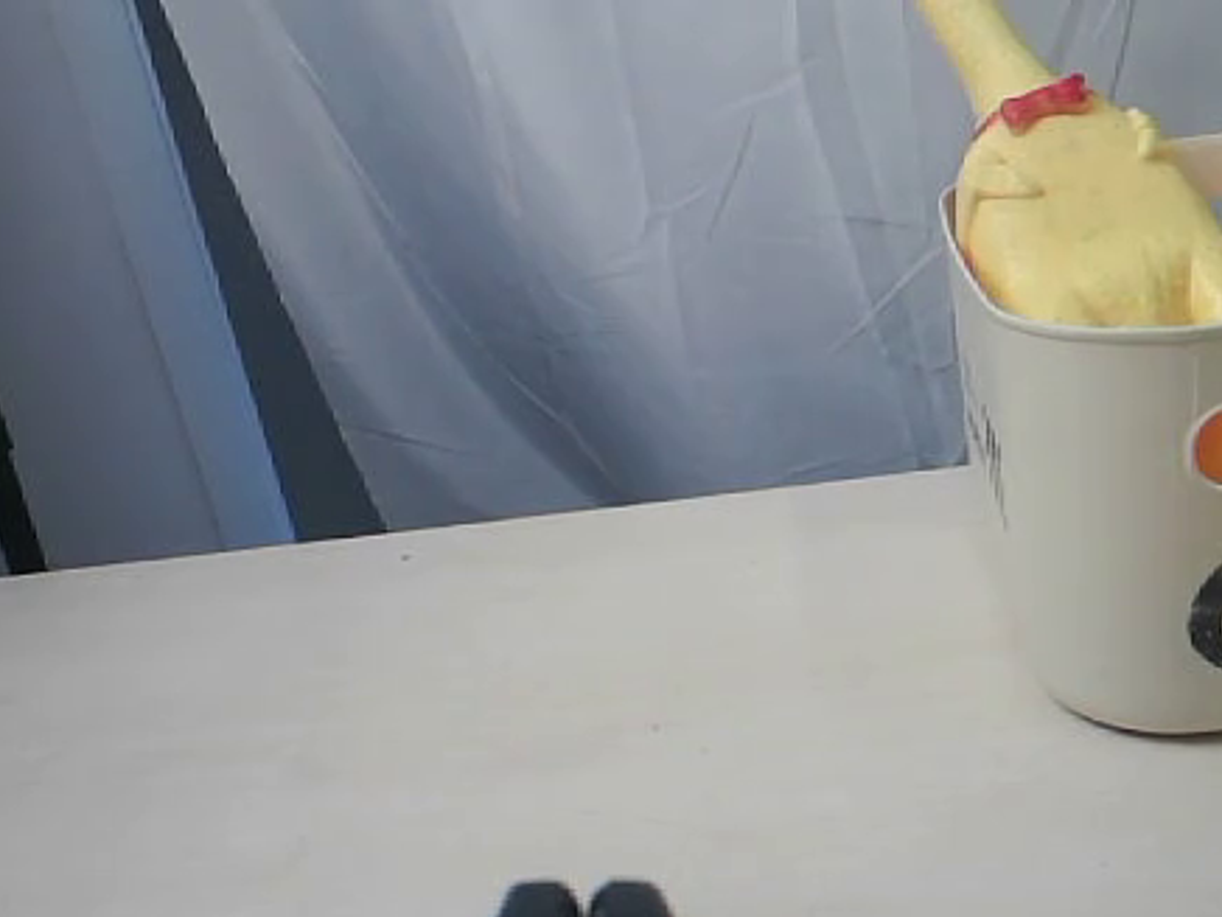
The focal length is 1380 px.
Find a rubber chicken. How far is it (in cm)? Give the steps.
Pixel: (1086, 231)
Endpoints: (967, 256), (1149, 120)
Size in pixels = sqrt((1149 - 967)^2 + (256 - 120)^2) = 227 px
Physical size: about 7.9 cm
Depth = focal length * physical size / size in pixels = 1380 * 7.9 / 227 = 48.0 cm
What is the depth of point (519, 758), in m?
0.515
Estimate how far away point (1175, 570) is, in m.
0.421
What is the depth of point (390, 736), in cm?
54.4
